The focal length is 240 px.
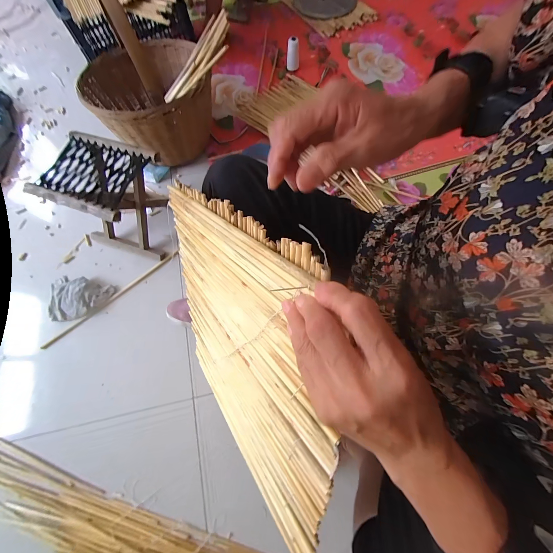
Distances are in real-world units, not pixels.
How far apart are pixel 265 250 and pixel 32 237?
40.62 inches

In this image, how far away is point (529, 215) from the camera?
0.539 ft

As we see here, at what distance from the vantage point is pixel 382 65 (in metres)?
1.120

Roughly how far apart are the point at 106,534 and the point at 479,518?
82.6cm

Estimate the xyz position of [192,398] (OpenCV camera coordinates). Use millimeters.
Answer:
(-236, 344, 680)

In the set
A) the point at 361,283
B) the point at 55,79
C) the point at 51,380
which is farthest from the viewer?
the point at 55,79

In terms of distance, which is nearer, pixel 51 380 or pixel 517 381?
pixel 517 381

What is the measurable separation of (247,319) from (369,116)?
0.248 m

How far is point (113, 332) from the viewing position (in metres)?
0.740

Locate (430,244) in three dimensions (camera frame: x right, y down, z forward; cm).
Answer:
(14.7, -3.1, 23.2)

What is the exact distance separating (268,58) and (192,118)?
638mm

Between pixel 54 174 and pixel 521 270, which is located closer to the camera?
pixel 521 270

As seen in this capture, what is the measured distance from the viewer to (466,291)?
7.78 inches

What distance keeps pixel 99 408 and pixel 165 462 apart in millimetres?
236

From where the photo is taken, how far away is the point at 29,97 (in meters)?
1.039

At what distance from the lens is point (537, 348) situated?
16.1 centimetres

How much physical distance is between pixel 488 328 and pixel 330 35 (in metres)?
1.583

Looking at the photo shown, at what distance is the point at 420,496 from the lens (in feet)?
0.544

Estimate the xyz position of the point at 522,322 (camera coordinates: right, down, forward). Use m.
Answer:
(0.167, 0.031, 0.164)

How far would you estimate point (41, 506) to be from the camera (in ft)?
1.944

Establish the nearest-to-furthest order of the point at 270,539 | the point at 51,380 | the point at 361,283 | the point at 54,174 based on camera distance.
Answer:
the point at 361,283
the point at 270,539
the point at 54,174
the point at 51,380

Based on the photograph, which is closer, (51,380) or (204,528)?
(204,528)

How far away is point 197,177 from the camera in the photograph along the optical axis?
2.974 ft
